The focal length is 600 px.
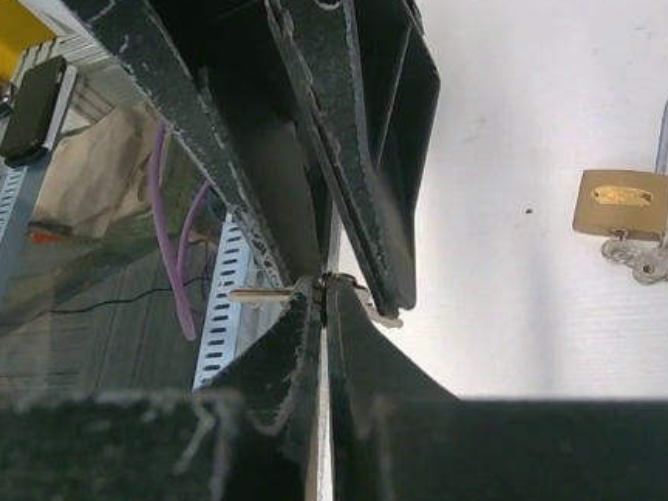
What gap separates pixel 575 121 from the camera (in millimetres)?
461

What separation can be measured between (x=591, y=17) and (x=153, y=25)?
1.519ft

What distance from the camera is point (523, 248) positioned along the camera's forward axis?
1.431 ft

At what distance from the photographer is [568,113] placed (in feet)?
1.530

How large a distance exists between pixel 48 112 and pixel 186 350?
36.5 cm

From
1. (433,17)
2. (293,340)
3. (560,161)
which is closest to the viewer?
(293,340)

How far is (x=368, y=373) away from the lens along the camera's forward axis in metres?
0.088

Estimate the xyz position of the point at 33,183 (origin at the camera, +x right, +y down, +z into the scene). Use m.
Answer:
(-0.393, -0.088, 0.776)

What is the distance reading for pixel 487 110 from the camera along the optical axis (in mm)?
499

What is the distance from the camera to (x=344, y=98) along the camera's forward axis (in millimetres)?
137

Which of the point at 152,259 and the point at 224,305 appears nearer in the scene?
the point at 224,305

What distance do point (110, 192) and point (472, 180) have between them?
65.1 cm

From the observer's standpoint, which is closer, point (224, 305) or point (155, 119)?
point (224, 305)

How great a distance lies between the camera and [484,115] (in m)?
0.500

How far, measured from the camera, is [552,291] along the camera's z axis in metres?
0.415

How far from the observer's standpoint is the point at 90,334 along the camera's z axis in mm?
824

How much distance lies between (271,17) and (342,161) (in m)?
0.037

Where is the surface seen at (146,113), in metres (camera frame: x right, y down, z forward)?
(-0.311, -0.227, 0.984)

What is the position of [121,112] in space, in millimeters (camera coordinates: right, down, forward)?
(-365, -238, 1017)

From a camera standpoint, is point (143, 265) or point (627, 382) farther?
point (143, 265)

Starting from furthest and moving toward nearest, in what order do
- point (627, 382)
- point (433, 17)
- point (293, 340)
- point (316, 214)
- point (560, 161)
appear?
point (433, 17) → point (560, 161) → point (627, 382) → point (316, 214) → point (293, 340)

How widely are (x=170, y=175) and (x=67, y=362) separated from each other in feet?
1.052
